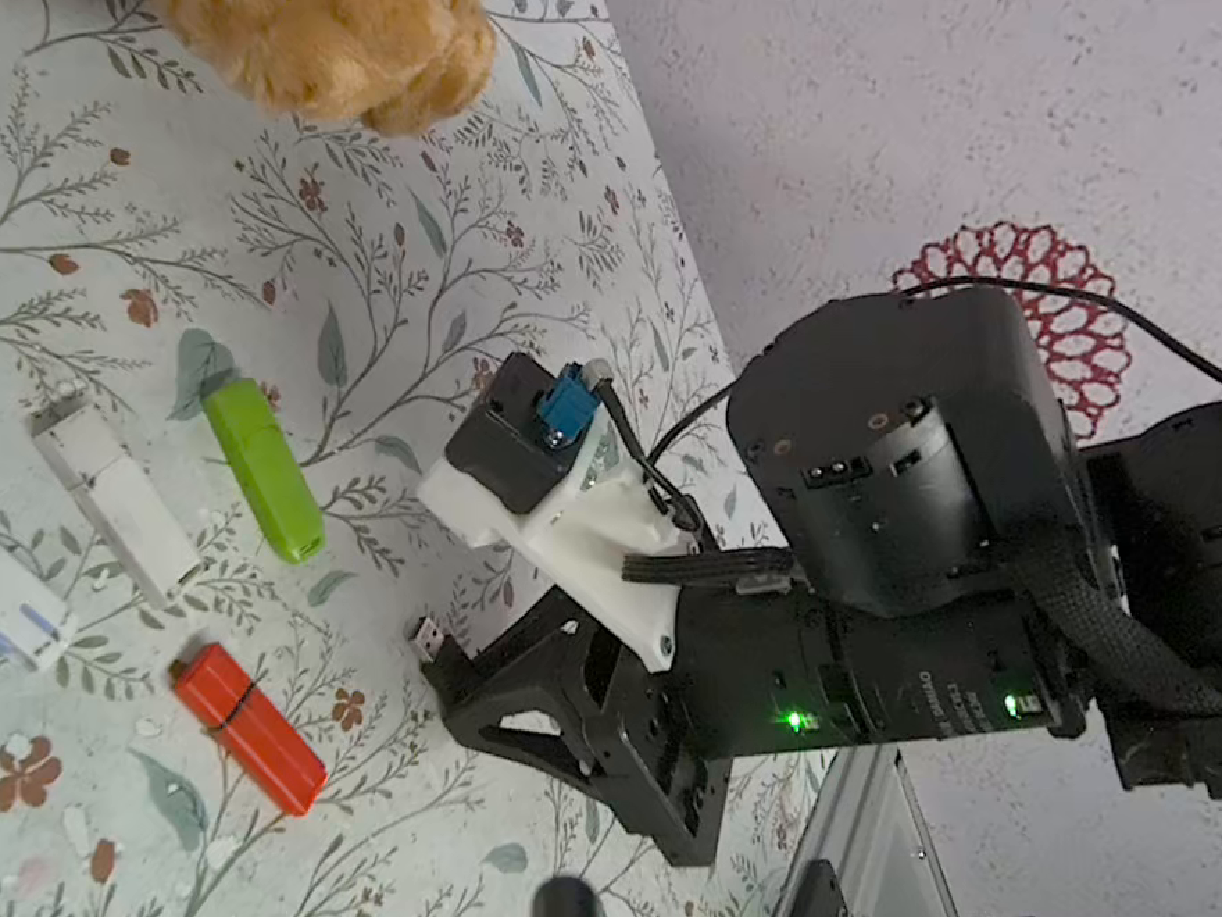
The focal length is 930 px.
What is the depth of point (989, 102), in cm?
64.7
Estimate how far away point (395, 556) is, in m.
0.362
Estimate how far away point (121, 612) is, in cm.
26.7
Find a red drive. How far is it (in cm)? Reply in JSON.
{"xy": [222, 695], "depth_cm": 27.7}
